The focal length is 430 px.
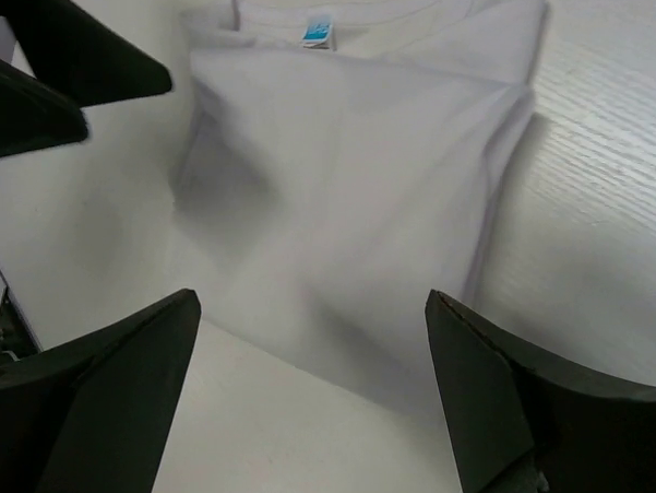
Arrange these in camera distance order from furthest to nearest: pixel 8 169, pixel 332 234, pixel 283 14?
pixel 8 169, pixel 283 14, pixel 332 234

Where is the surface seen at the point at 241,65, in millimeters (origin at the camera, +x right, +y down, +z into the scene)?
(-63, -131, 310)

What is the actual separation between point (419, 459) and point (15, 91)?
0.852 feet

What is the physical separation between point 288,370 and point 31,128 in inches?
8.21

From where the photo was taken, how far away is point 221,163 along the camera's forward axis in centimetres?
32.8

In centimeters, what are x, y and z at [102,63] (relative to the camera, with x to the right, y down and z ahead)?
(-12.3, -9.9, 23.2)

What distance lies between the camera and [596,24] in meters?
0.190

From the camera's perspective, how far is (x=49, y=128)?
0.158 metres

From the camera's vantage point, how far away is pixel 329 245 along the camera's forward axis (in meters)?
0.265

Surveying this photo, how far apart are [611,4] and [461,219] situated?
0.113 metres

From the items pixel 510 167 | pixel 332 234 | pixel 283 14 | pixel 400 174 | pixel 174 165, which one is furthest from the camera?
pixel 174 165

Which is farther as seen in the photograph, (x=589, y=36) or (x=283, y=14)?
(x=283, y=14)

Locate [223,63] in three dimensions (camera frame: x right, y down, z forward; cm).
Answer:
(-7.8, -13.5, 31.7)

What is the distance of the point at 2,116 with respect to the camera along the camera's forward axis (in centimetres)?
15.4

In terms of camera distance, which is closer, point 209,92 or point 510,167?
point 510,167

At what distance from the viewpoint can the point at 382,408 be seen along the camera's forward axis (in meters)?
0.258

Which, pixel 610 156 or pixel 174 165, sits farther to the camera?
pixel 174 165

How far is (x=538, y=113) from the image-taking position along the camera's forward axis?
0.204 m

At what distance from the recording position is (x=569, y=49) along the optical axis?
196mm

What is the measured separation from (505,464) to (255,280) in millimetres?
240

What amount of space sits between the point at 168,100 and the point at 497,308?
307 mm

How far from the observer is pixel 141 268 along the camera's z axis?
395mm
